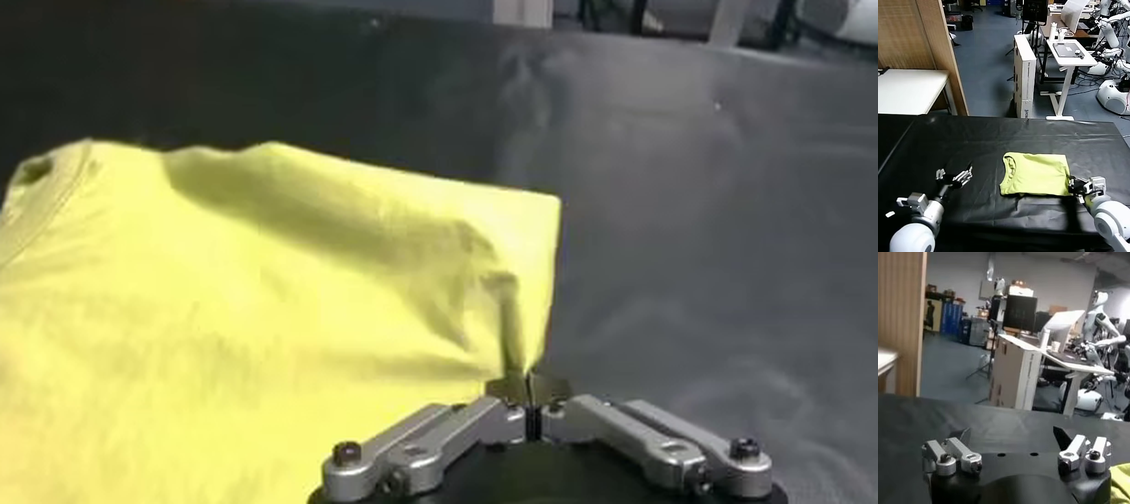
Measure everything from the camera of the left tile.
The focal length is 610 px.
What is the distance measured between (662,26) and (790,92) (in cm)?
220.4

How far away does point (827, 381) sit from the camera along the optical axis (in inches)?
9.47

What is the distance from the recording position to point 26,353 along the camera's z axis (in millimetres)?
249

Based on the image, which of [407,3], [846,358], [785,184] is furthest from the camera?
[407,3]

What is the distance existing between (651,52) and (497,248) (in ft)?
0.959

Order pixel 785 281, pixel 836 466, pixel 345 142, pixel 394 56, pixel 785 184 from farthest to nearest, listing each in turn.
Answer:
pixel 394 56 → pixel 345 142 → pixel 785 184 → pixel 785 281 → pixel 836 466

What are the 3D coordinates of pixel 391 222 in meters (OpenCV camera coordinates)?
(-0.019, -0.012, 0.256)

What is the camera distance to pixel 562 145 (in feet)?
1.224

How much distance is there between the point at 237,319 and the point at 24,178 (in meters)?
0.150

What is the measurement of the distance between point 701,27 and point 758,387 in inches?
98.48

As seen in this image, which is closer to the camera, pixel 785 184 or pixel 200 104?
pixel 785 184

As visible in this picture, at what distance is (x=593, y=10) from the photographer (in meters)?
2.166

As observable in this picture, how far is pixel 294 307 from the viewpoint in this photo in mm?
257

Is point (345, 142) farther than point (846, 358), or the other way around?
point (345, 142)

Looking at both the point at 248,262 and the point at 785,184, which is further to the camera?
the point at 785,184

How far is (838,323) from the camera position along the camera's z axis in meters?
0.261

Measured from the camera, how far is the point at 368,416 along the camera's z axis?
0.249 metres

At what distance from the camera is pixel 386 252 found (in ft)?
0.844

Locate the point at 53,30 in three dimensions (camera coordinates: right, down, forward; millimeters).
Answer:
(-315, -183, 521)

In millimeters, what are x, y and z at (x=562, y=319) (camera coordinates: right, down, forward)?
(56, 31, 272)

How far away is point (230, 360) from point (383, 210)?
0.289 ft

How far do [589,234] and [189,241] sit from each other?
0.636 feet

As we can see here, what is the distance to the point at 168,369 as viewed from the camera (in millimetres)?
244
